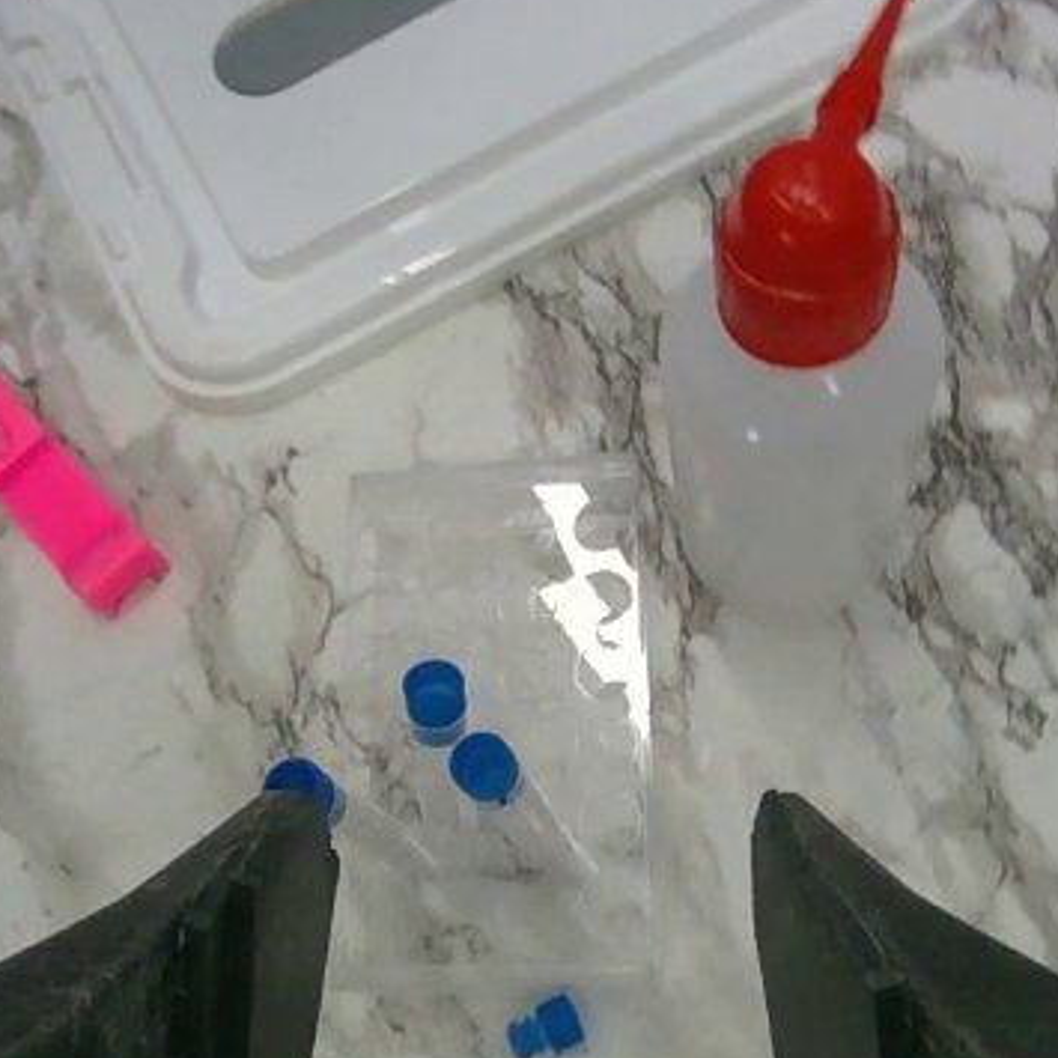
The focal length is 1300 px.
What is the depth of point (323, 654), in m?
0.36
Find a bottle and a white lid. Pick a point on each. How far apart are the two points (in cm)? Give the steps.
Bottle: pixel (809, 320), depth: about 23.2 cm
White lid: pixel (308, 213), depth: about 39.2 cm
Difference in the image plane: about 14.4 cm
Depth difference = 39.2 - 23.2 = 16.0 cm
Distance = sqrt(difference in the image plane^2 + depth difference^2) = sqrt(14.4^2 + 16.0^2) = 21.5 cm
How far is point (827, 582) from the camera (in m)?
0.32
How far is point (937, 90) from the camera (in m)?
0.40
